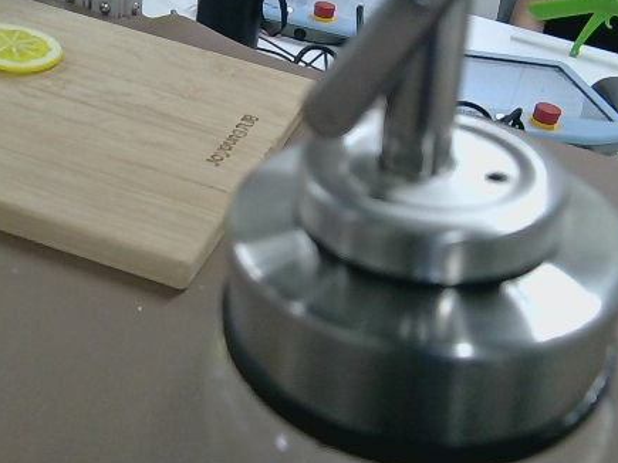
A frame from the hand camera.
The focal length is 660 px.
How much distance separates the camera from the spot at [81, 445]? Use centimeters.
23.9
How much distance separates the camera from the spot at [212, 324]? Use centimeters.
29.7
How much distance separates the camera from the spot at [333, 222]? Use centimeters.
16.1
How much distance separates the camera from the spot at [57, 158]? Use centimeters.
34.8
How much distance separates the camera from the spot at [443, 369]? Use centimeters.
14.8
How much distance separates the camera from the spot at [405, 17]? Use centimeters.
14.1
